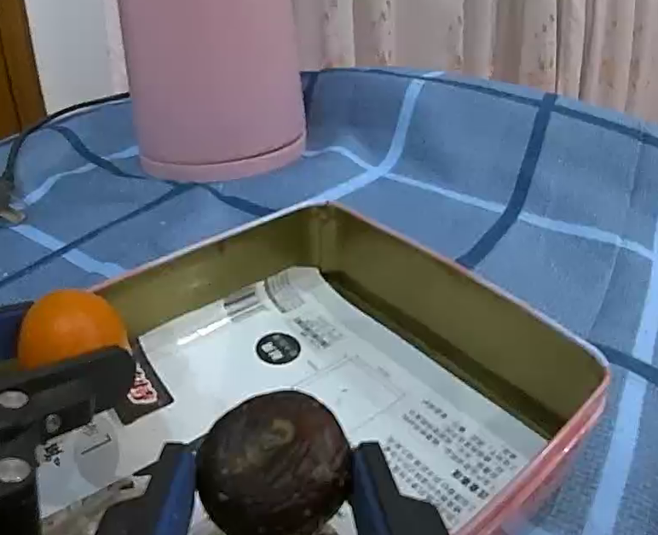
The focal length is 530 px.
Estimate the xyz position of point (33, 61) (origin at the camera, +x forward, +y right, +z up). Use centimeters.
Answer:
(87.3, -57.4, 43.6)

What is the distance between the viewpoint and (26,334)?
0.456ft

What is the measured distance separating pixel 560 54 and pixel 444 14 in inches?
16.14

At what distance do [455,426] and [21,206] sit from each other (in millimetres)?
342

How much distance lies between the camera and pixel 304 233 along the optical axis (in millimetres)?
241

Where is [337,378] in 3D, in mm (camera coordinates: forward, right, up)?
(204, 4, -44)

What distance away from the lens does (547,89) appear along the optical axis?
1.269 metres

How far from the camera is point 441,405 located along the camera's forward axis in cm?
19.0

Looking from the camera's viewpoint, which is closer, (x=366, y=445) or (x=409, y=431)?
(x=366, y=445)

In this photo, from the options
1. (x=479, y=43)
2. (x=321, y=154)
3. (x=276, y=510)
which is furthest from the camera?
(x=479, y=43)

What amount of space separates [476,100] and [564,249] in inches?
5.92

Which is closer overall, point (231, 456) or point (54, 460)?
point (231, 456)

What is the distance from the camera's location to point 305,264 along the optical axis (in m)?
0.251

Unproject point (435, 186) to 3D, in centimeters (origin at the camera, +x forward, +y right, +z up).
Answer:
(36.4, 7.6, 5.8)

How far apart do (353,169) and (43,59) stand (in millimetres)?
850

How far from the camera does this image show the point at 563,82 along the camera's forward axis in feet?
4.367

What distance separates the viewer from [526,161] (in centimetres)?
34.9

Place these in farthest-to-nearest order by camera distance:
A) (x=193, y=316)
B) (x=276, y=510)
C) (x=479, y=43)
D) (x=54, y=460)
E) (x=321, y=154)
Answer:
(x=479, y=43)
(x=321, y=154)
(x=193, y=316)
(x=54, y=460)
(x=276, y=510)

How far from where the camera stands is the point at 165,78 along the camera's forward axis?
0.342 metres

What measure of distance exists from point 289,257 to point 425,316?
7.0 centimetres

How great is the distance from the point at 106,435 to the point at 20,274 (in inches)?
5.85

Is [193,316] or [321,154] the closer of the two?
[193,316]

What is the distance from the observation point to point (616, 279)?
263 mm
